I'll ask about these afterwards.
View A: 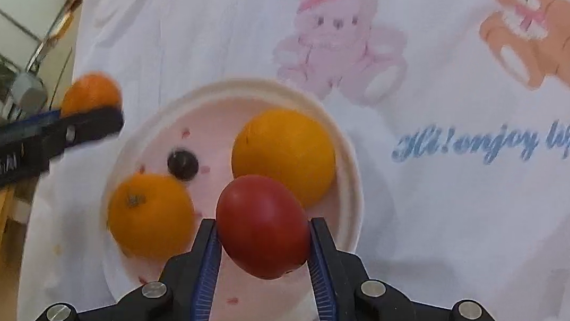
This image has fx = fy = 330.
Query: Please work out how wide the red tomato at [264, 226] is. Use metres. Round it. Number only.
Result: 0.03
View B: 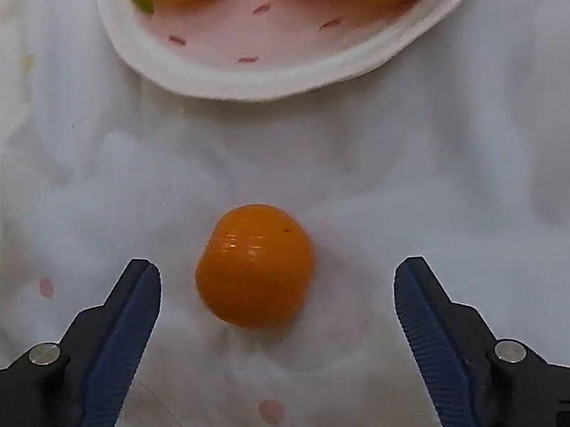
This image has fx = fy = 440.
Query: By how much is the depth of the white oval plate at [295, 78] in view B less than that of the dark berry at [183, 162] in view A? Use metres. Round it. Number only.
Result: 0.09
